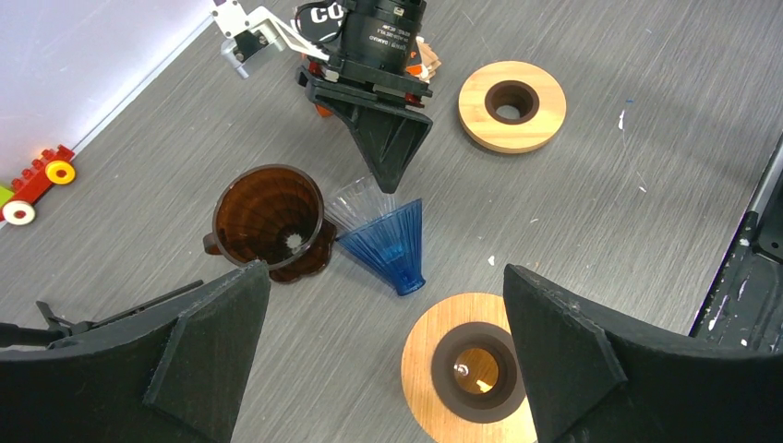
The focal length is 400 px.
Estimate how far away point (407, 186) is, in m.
0.458
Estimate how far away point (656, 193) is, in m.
0.429
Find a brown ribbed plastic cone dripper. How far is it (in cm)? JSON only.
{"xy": [272, 228], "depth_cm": 43.0}
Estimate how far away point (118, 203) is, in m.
0.483
